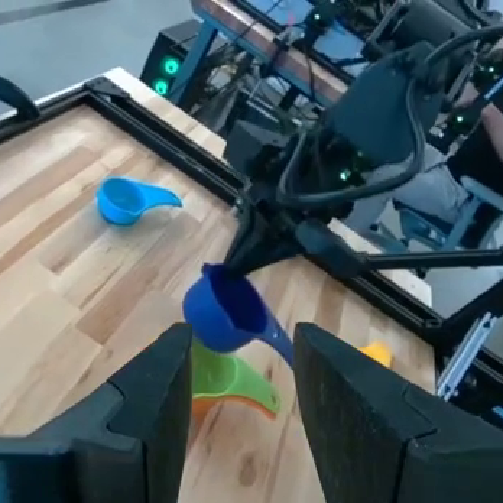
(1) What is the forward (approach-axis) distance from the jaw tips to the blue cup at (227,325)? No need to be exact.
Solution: Approximately 10 inches.
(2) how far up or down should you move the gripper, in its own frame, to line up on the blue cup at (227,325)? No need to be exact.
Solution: Down: 5 inches.
